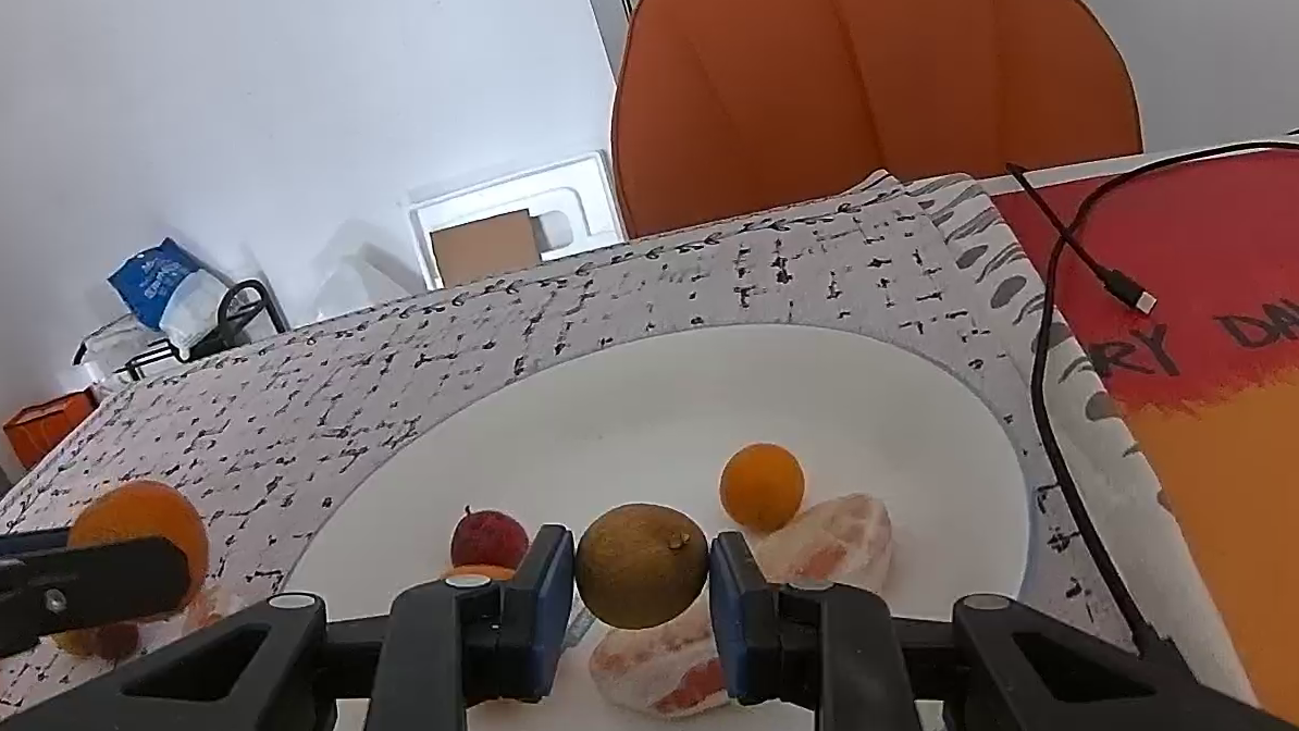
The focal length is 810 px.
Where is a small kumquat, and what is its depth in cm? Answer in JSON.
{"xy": [763, 484], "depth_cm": 22.6}
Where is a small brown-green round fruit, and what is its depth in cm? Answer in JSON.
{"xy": [643, 566], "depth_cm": 12.8}
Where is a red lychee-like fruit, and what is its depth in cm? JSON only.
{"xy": [489, 539], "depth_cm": 24.0}
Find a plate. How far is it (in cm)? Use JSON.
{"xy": [625, 395], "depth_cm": 28.0}
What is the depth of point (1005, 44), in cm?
64.6
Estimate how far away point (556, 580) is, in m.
0.111
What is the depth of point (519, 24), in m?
1.575
